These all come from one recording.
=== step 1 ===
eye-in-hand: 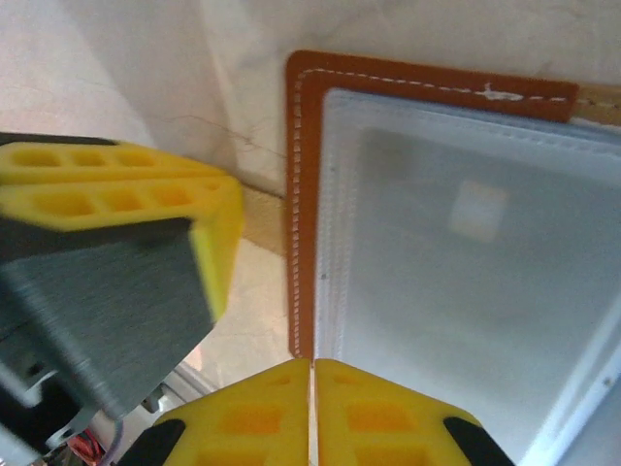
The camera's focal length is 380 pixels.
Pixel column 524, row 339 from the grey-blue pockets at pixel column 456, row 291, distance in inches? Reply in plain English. Best guess: 0.6 inches.
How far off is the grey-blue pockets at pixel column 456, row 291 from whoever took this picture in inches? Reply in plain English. About 3.2 inches.
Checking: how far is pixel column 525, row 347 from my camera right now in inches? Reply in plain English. Roughly 3.0 inches.
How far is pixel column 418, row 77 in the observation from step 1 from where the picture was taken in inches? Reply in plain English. The camera is 3.0 inches from pixel column 418, row 77 in the observation from step 1.
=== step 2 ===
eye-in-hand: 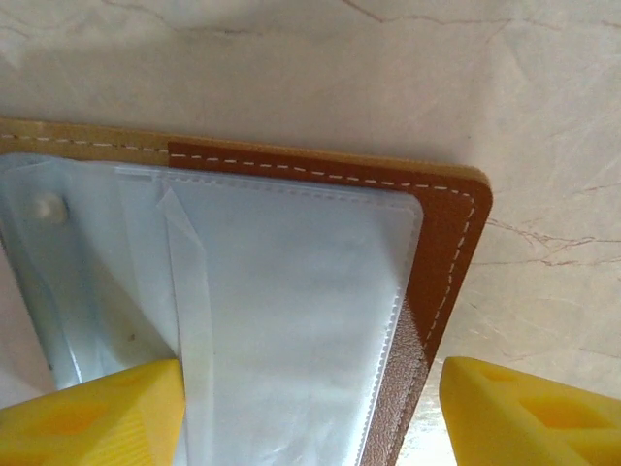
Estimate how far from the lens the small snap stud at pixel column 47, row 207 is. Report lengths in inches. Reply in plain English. The camera is 2.8 inches from the small snap stud at pixel column 47, row 207.
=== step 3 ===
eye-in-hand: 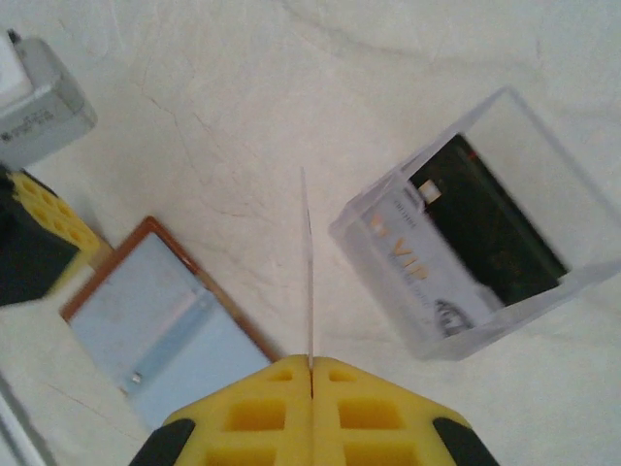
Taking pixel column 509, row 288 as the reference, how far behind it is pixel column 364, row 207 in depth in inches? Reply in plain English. It's 1.8 inches deeper.
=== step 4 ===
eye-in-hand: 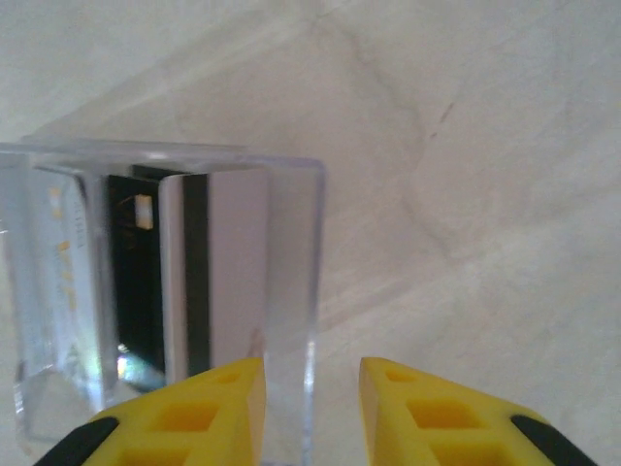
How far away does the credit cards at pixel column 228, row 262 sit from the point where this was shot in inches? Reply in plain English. The camera is 4.8 inches from the credit cards at pixel column 228, row 262.
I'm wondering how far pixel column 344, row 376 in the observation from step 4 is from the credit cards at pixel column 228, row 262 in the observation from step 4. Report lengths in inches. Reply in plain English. Approximately 4.1 inches.
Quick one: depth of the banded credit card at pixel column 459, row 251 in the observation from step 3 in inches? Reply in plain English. The depth is 8.3 inches.
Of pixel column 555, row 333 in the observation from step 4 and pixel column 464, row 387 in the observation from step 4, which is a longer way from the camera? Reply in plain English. That would be pixel column 555, row 333 in the observation from step 4.
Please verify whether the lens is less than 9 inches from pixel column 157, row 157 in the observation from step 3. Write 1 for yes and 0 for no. 0
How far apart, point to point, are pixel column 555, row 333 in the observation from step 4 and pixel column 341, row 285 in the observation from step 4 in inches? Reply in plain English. Approximately 4.7 inches.
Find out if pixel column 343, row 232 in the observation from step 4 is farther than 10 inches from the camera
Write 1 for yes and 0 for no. 0
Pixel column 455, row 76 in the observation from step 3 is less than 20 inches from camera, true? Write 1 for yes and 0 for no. 1
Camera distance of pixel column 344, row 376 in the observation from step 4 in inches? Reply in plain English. Looks like 7.6 inches.
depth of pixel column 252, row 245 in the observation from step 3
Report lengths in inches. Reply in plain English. Around 10.6 inches.
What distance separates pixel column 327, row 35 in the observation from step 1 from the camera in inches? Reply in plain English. The camera is 3.3 inches from pixel column 327, row 35 in the observation from step 1.
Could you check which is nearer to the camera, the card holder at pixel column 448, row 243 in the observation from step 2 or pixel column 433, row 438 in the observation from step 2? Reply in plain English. That would be the card holder at pixel column 448, row 243 in the observation from step 2.
